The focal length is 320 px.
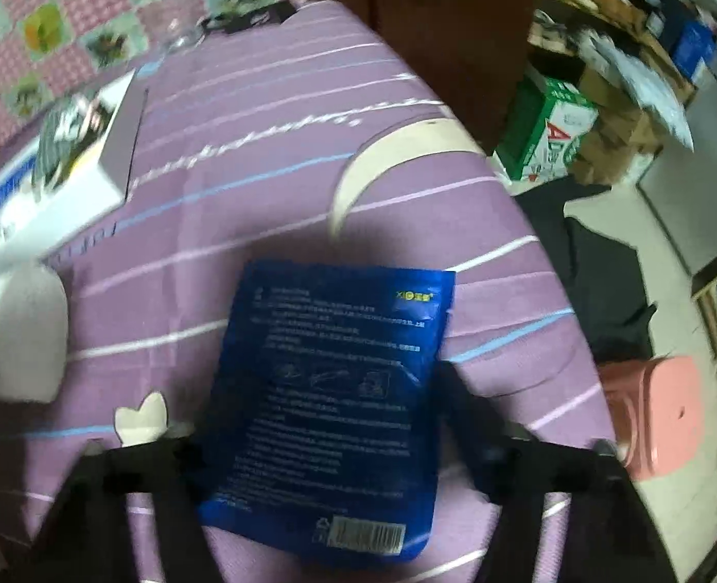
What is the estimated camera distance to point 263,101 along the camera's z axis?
21.5cm

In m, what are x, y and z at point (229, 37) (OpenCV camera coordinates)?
(-0.175, -0.354, 0.307)

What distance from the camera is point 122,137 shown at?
0.182 metres

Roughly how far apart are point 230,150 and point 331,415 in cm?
18.0

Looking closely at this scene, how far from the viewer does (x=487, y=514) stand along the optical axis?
0.327 ft

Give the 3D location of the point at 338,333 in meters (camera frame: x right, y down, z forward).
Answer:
(-0.008, 0.017, 0.130)

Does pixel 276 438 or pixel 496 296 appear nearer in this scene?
pixel 276 438

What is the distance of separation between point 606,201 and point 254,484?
4.401ft

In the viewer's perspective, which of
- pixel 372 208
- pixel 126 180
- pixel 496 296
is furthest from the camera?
pixel 126 180

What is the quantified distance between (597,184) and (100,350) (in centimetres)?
135.4

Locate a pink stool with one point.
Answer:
(654, 413)

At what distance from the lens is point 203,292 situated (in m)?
0.144

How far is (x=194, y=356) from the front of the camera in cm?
13.1

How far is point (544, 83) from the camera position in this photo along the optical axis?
24.14 inches

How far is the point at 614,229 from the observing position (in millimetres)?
849

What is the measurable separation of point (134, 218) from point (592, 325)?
3.302 feet

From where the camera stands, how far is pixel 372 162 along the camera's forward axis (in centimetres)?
17.7

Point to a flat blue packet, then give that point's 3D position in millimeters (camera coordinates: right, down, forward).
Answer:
[346, 392], at (-5, 40, 120)

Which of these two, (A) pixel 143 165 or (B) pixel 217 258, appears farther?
(A) pixel 143 165
